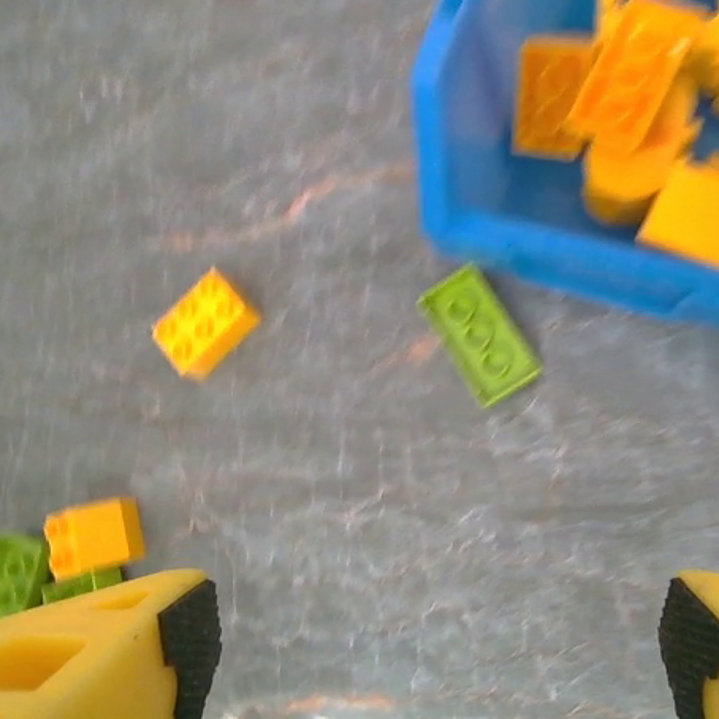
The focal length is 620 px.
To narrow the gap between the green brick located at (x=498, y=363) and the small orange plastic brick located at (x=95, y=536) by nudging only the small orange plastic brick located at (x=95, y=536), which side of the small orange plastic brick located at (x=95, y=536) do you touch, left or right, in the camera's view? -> Left
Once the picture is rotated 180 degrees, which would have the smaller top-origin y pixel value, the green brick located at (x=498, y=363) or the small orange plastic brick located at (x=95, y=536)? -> The small orange plastic brick
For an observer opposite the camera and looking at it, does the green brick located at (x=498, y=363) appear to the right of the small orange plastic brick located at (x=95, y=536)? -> No
